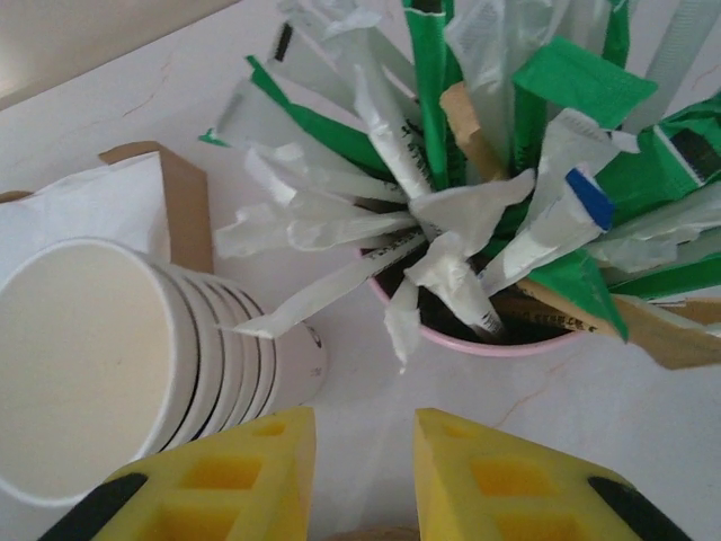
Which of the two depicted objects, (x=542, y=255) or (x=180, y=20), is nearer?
(x=542, y=255)

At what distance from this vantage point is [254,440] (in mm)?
75

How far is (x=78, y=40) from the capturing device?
0.43 meters

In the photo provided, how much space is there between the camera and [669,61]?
10.2cm

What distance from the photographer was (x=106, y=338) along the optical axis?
20.4 cm

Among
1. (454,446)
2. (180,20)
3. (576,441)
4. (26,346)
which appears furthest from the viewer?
(180,20)

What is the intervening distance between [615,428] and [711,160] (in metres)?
0.23

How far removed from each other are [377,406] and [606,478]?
251 millimetres

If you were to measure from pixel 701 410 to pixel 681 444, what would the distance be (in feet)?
0.07

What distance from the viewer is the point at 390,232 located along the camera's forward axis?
0.15m

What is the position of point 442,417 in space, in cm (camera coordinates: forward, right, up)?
(8.4, 1.6, -2.8)

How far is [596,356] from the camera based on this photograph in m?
0.27

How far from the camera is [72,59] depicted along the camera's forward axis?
1.481ft

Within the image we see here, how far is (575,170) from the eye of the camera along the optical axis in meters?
0.08

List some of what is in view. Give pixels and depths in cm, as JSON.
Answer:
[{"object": "pink cup", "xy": [507, 344], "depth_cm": 15.5}]

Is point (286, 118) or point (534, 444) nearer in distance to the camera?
point (534, 444)

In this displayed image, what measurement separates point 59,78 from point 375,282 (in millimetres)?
490

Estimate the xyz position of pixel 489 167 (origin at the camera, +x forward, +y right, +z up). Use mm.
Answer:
(125, 37, 29)
